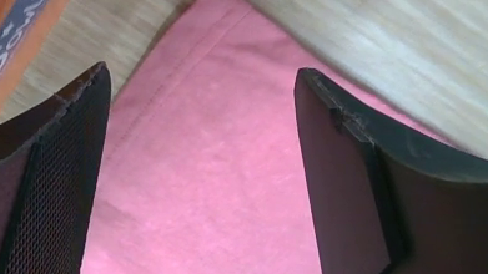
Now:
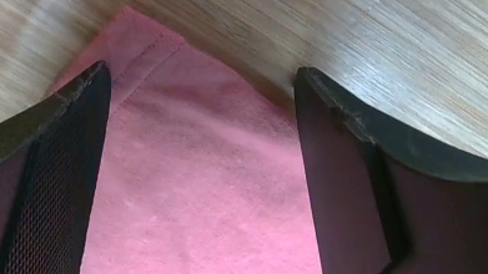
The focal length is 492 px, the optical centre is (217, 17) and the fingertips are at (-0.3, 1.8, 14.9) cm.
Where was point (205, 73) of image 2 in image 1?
[264, 32]
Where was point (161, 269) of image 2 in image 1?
[224, 186]
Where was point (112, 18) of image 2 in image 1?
out of view
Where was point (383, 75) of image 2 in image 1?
[386, 37]
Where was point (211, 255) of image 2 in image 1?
[261, 175]
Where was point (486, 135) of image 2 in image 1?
[458, 81]
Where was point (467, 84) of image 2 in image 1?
[444, 43]
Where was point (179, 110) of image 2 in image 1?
[244, 60]
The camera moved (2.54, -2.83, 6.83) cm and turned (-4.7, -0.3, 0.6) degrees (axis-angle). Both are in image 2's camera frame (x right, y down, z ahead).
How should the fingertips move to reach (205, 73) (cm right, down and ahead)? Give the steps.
In image 1: (264, 32)
Lens distortion: small
Without the rotation = (264, 32) rotated by (4.7, 0.3, -0.6) degrees = (267, -9)
Disparity in y = -9 - 73 = -82 px
Pixels from centre = -9 - 17 = -26 px
Depth = (focal length · move down - pixels from centre · move ahead) / disparity = (492 · (-2.83) - (-26) · 6.83) / (-82) = (-1392.36 - (-177.58)) / (-82) = -1214.78 / (-82) = 14.8 cm
Right of the camera = (x - centre x) · depth / focal length = (205 - 217) · 14.8 / 492 = -0.4 cm
Down from the camera = (y - centre y) · depth / focal length = (73 - 17) · 14.8 / 492 = 1.7 cm
Offset = (right, down, depth) - fingertips = (-0.4, 1.7, 14.8) - (-0.3, 1.8, 14.9) = (-0.1, -0.1, -0.1) cm
Would closing now pinch that exact spot? yes
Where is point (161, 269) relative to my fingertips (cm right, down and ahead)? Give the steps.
In image 1: (224, 186)
Lens distortion: small
Without the rotation = (224, 186) rotated by (4.7, 0.3, -0.6) degrees = (228, 142)
Disparity in y = 142 - 269 = -127 px
Pixels from centre = 142 - 17 = 125 px
Depth = (focal length · move down - pixels from centre · move ahead) / disparity = (492 · (-2.83) - 125 · 6.83) / (-127) = (-1392.36 - 853.75) / (-127) = -2246.11 / (-127) = 17.7 cm
Right of the camera = (x - centre x) · depth / focal length = (161 - 217) · 17.7 / 492 = -2.0 cm
Down from the camera = (y - centre y) · depth / focal length = (269 - 17) · 17.7 / 492 = 9.1 cm
Offset = (right, down, depth) - fingertips = (-2.0, 9.1, 17.7) - (-0.3, 1.8, 14.9) = (-1.7, 7.3, 2.8) cm
Would closing now pinch that exact spot? no
